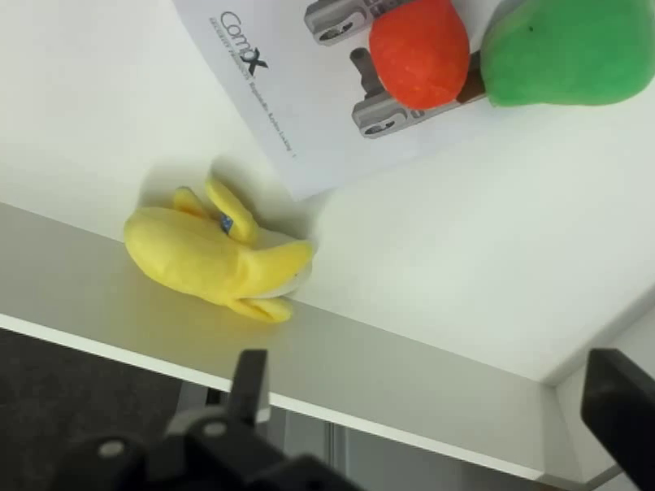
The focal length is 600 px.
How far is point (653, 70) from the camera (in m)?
0.27
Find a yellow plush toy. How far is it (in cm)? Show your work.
Location: (231, 262)
Edge pixels: (137, 210), (303, 280)
Size in the image = sqrt((303 - 137)^2 + (280 - 210)^2) = 180 px
Real size ≈ 12.0 cm
Depth = focal length * real size / size in the image = 600 * 12.0 / 180 = 40.0 cm
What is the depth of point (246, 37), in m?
0.33
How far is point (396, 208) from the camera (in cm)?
40.4
